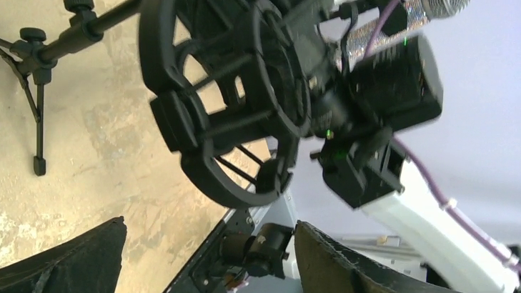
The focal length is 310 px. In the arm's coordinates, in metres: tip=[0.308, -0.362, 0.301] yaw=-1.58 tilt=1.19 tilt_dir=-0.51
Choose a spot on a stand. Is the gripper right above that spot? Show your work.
Stand: at (40, 55)
Going straight down, the gripper lands at: (9, 213)
Error right in the image ≈ -0.007 m (measured in the arm's xy plane; from this camera angle, the point appears right of the landing spot)
Error up in the image ≈ 0.152 m
Image right, in the arm's axes = (cos(yaw), sin(yaw)) = (cos(-1.58), sin(-1.58)) = (-0.009, -1.000)
Image up, in the arm's axes = (-sin(yaw), cos(yaw)) = (1.000, -0.009)
Move = error right × image right + error up × image up = -0.007 × (-0.009, -1.000) + 0.152 × (1.000, -0.009) = (0.152, 0.006) m
Target = tip + move = (0.308, -0.362) + (0.152, 0.006) = (0.460, -0.356) m
Distance to move = √(0.152² + 0.006²) = 0.152 m
Lined up (within 0.02 m)? 0.152 ≥ 0.02, so no
